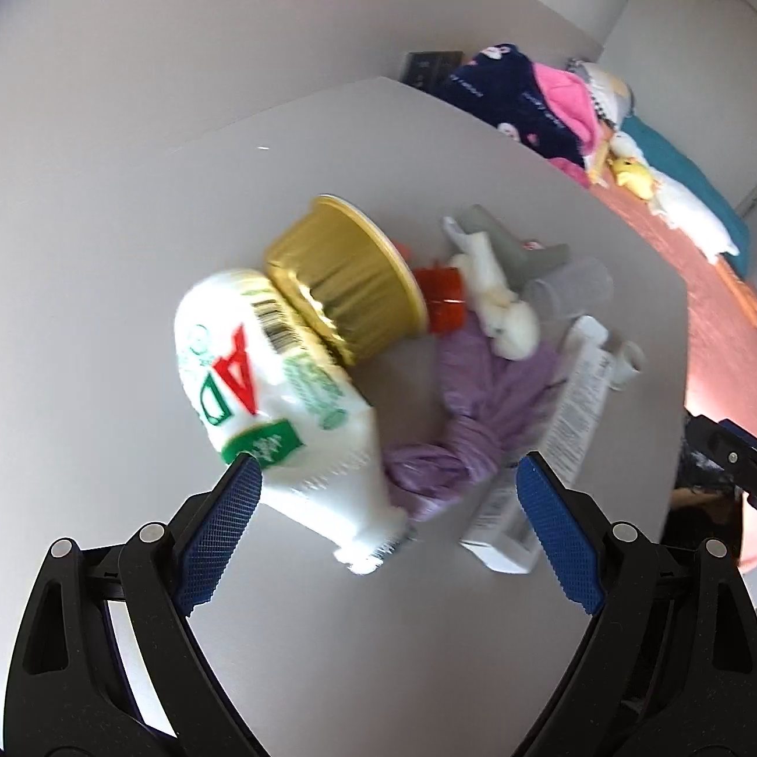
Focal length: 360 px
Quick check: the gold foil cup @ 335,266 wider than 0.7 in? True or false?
True
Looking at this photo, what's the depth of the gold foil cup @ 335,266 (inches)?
5.0
